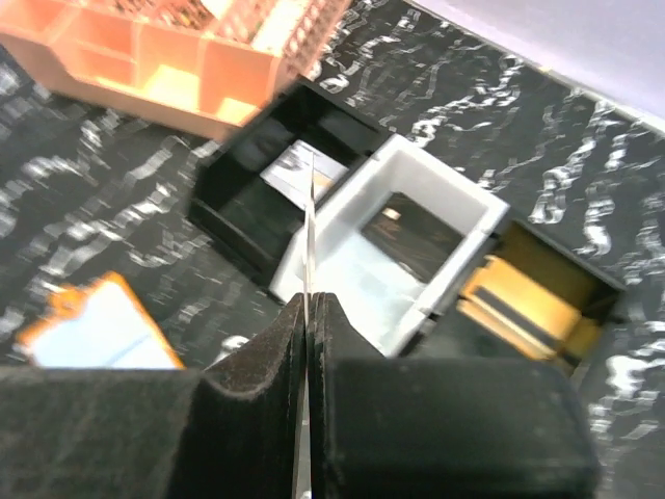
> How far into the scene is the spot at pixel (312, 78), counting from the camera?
0.511 m
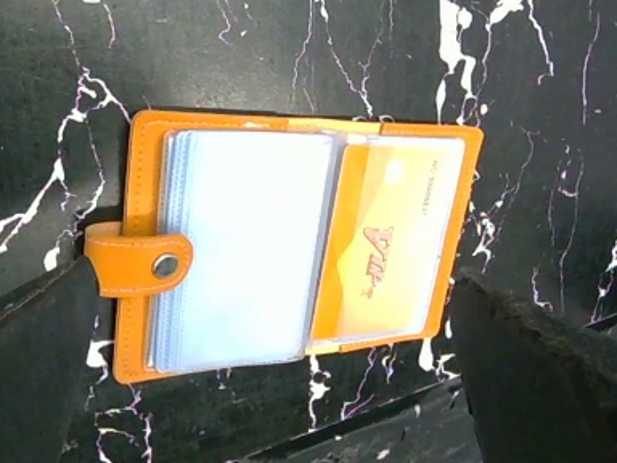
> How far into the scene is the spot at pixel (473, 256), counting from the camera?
0.315 m
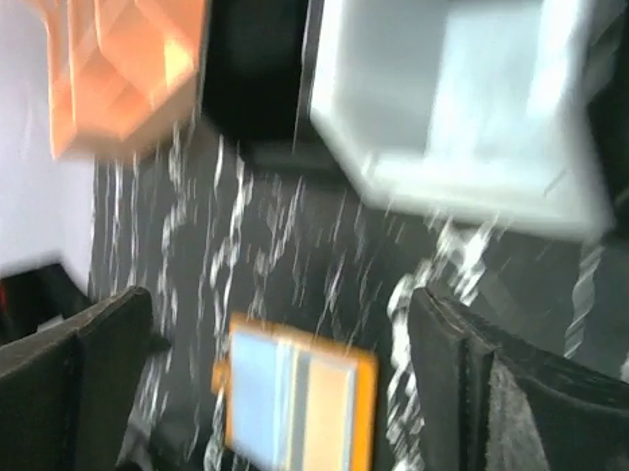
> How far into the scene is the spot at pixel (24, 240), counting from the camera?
0.715 m
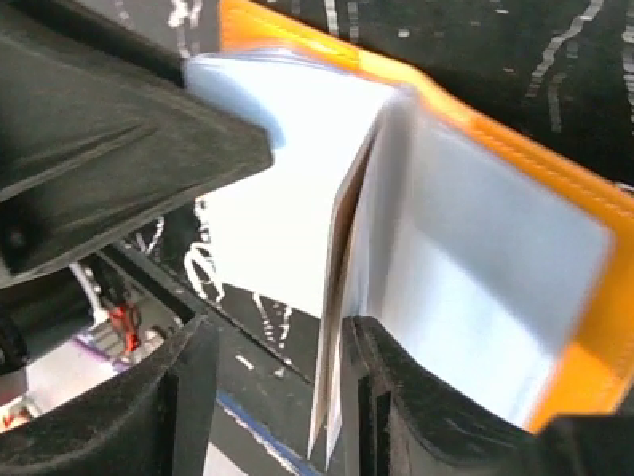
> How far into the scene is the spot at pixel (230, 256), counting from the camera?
0.264 m
